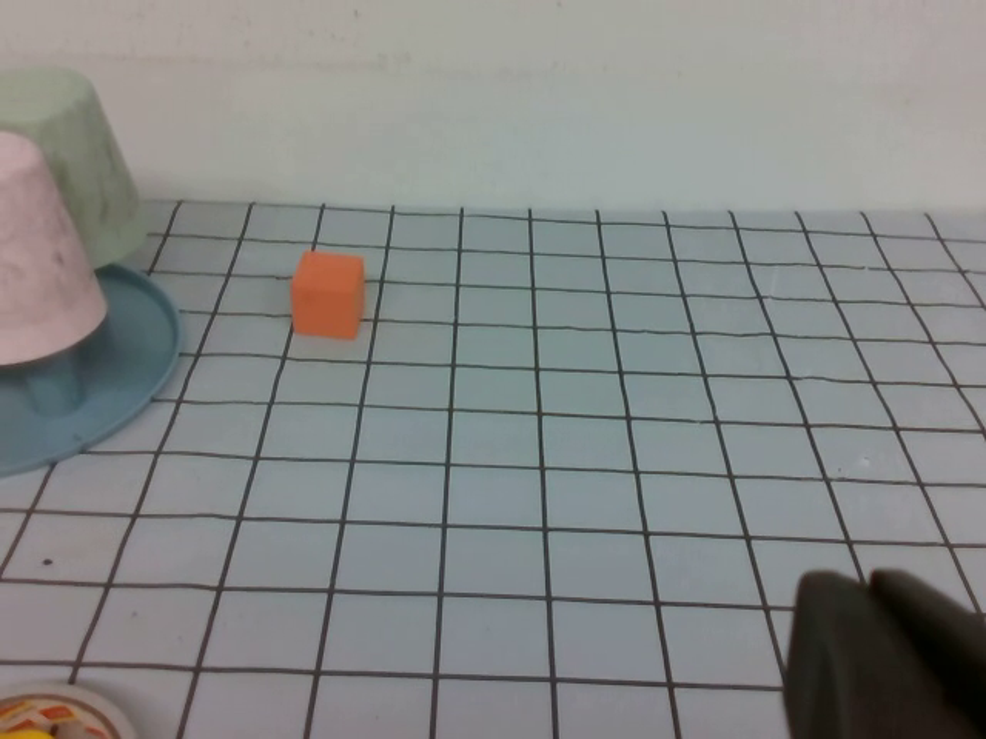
Prompt: From this photo, how wide is the orange block?
A) 6.1 centimeters
B) 4.4 centimeters
Response: B

Prompt: Quick one: depth of the orange block?
A) 53.8 centimeters
B) 24.9 centimeters
Response: A

Prompt: which is deeper the cup or the stand
A) the cup
B) the stand
Response: B

